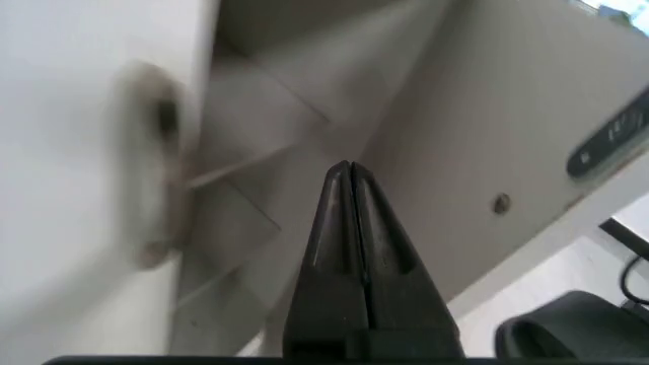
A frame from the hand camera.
> how far away is the spot at pixel (560, 319) from the camera in this shot
[cm] Round it.
25cm
> Estimate the camera's range to the spot at pixel (616, 337). [cm] Round it.
24cm
> Now find how far the spot at pixel (588, 334) is from the spot at pixel (507, 340). [cm] Round it.
6cm
> Distance from the spot at pixel (560, 319) to the spot at pixel (616, 337) in cm? Round it.
4cm
> What's the distance to the spot at pixel (588, 334) from the camera position in cm? Round it.
24cm
